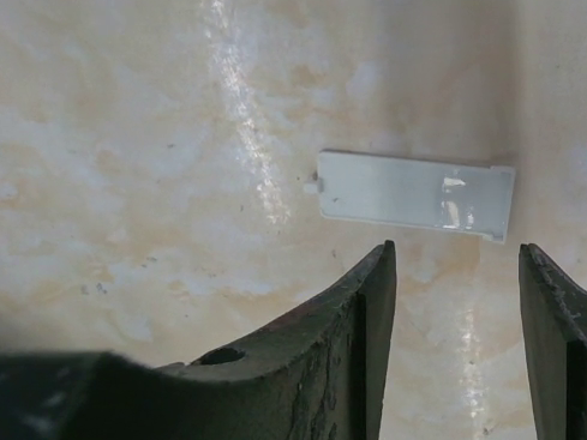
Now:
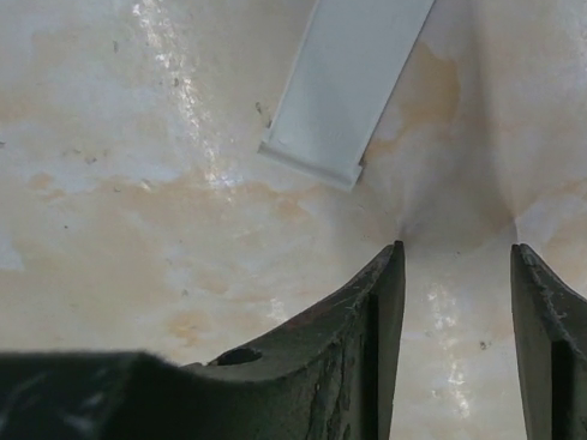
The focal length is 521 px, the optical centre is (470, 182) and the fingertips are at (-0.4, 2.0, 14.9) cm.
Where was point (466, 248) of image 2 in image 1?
[477, 360]
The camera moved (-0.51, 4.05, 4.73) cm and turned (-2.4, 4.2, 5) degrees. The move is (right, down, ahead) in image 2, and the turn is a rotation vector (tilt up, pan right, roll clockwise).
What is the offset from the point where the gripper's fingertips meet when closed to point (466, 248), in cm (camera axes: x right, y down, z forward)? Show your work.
Match in image 1: (477, 360)
Lens distortion: small
Corrected for the turn = (477, 360) rotated by (2.4, -4.2, -5) degrees = (453, 336)
Parallax in y = 336 - 248 = 88 px
Pixels from centre = 336 - 182 = 154 px
Depth = (focal length * move down - pixels from centre * move ahead) / parallax = (521 * 4.05 - 154 * 4.73) / 88 = (2110.05 - 728.42) / 88 = 1381.63 / 88 = 15.7 cm
Right of the camera = (x - centre x) * depth / focal length = (466 - 470) * 15.7 / 521 = -0.1 cm
Down from the camera = (y - centre y) * depth / focal length = (248 - 182) * 15.7 / 521 = 2.0 cm
From the fingertips = (right, down, depth) - fingertips = (-0.1, 2.0, 15.7) - (-0.4, 2.0, 14.9) = (0.3, 0.0, 0.8) cm
Between the fingers? maybe
